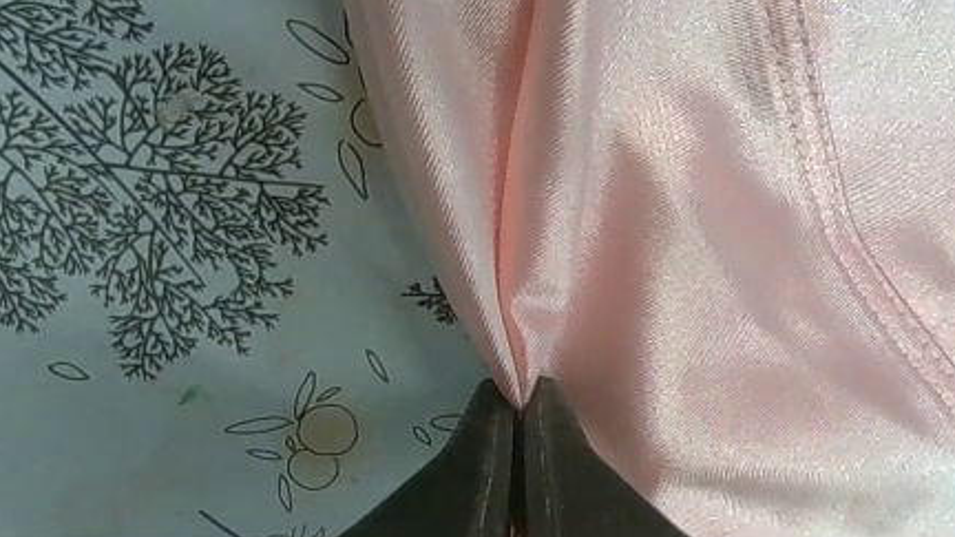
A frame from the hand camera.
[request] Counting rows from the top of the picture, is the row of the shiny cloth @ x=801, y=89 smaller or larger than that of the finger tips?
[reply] The row number is smaller for the shiny cloth @ x=801, y=89.
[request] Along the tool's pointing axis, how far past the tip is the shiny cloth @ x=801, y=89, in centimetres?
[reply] 4 cm more.
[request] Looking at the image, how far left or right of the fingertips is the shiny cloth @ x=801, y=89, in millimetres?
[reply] That's 47 mm to the right.
